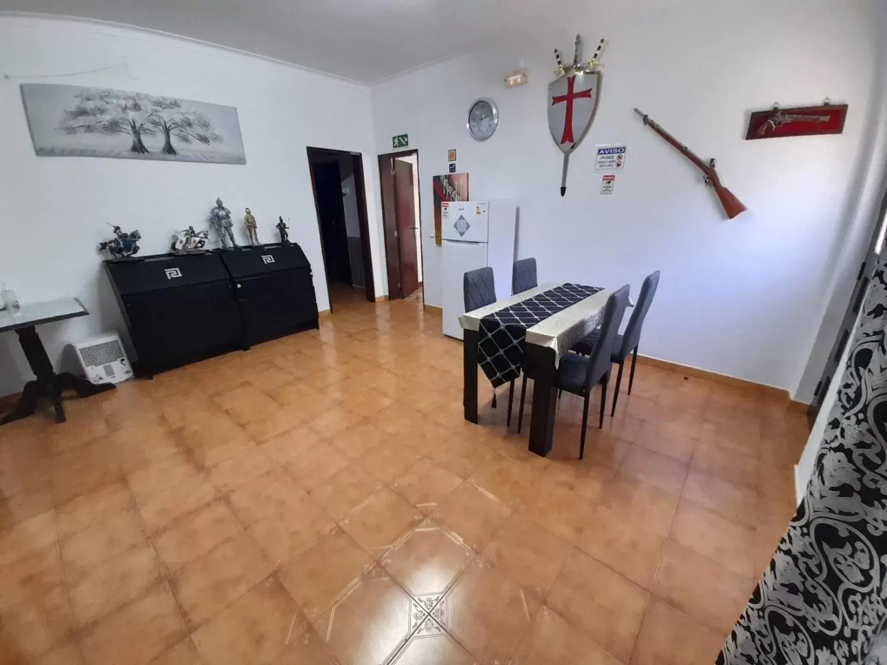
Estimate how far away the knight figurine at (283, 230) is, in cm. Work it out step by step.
Edge pixels: (278, 216), (287, 243)
True size ~ 32.9 cm
Apparent size = sqrt((287 - 278)**2 + (243 - 216)**2) = 28 px
Focal length ~ 350 px
Depth = focal length * true size / apparent size = 350 * 32.9 / 28 = 411.2 cm
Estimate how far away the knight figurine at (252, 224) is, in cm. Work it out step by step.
Edge pixels: (246, 207), (256, 245)
True size ~ 41.5 cm
Apparent size = sqrt((256 - 246)**2 + (245 - 207)**2) = 39 px
Depth = focal length * true size / apparent size = 350 * 41.5 / 39 = 372.4 cm
